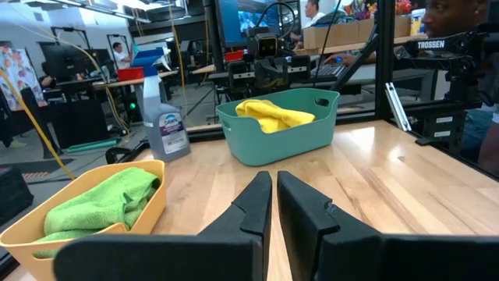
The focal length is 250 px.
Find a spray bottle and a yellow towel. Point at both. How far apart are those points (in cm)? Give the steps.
Spray bottle: pixel (165, 129), depth ≈ 65.3 cm
Yellow towel: pixel (276, 118), depth ≈ 59.5 cm
Difference in the image plane ≈ 28.1 cm
Depth difference = 65.3 − 59.5 = 5.8 cm
Straight-line distance = √(difference in the image plane² + depth difference²) = √(28.1² + 5.8²) = 28.7 cm
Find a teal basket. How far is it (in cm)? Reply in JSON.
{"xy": [259, 147], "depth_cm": 54.4}
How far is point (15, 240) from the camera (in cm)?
30.8
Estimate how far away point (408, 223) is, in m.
0.339
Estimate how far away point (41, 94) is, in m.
4.210
